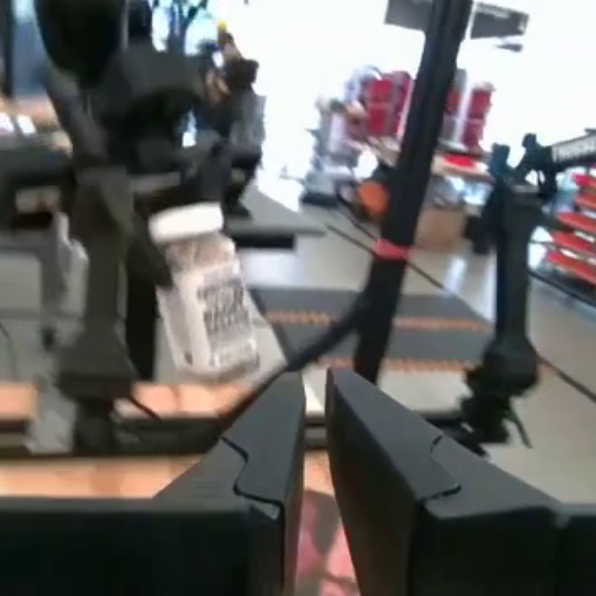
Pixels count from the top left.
Which side of the frame must the white-lidded jar be shifted toward so it is in line with the gripper?
right
Is the lid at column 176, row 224 too far for the gripper's fingertips, given they can travel 16 centimeters at most?
Yes
Does moving the gripper forward 40 centimeters result in the fingertips passing the white-lidded jar?
Yes
